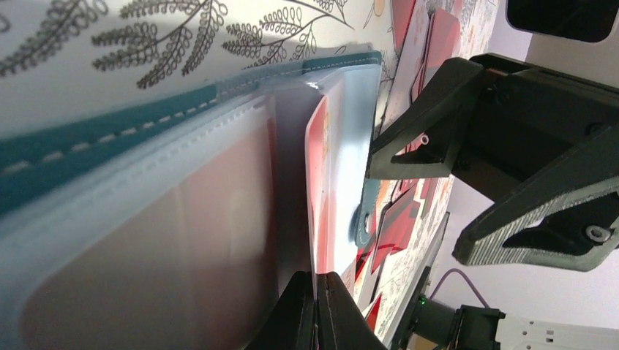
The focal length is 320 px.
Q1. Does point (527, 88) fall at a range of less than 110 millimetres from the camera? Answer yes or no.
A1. no

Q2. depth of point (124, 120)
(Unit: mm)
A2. 54 millimetres

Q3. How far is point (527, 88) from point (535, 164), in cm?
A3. 3.8 centimetres

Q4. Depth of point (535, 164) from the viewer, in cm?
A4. 15.4 centimetres

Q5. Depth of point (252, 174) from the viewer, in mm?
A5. 76 millimetres

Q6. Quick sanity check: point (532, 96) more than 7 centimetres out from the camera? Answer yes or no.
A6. yes

